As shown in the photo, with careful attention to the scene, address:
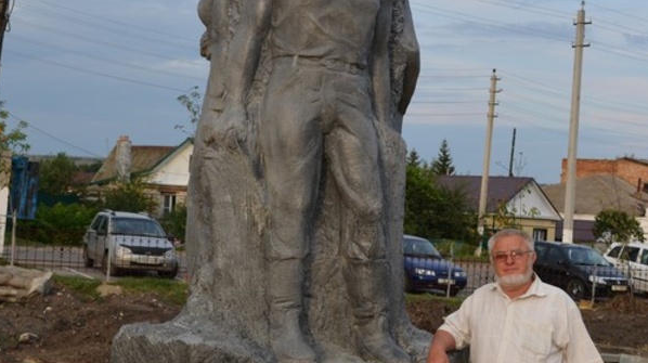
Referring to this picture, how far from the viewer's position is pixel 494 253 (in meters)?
4.95

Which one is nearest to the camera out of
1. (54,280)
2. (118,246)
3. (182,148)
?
(54,280)

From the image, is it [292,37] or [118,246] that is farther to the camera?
[118,246]

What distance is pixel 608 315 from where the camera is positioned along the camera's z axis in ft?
66.2

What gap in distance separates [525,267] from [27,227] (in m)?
26.8

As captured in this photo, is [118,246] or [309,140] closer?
[309,140]

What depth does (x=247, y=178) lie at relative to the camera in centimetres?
572

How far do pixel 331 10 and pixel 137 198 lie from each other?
98.7ft

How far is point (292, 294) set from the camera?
5.57 metres

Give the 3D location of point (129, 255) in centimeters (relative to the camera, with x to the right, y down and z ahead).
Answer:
(-356, 135, 2303)

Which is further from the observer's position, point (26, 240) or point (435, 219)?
point (435, 219)

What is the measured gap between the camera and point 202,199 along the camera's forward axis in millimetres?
5891

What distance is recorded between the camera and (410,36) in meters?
6.18

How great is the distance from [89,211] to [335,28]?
2978cm

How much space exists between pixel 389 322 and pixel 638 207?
5833 centimetres

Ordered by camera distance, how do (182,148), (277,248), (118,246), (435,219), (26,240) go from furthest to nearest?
(182,148)
(435,219)
(26,240)
(118,246)
(277,248)

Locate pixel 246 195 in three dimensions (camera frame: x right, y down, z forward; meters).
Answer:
(-0.35, 0.06, 5.71)

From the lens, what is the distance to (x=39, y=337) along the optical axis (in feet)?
46.0

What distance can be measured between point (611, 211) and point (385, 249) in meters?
42.5

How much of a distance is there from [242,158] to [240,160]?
0.02 metres

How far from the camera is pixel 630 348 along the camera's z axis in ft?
57.4

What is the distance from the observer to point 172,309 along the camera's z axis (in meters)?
16.6

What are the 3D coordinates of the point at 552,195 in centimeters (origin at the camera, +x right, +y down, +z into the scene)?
(1254, 78, 7025)
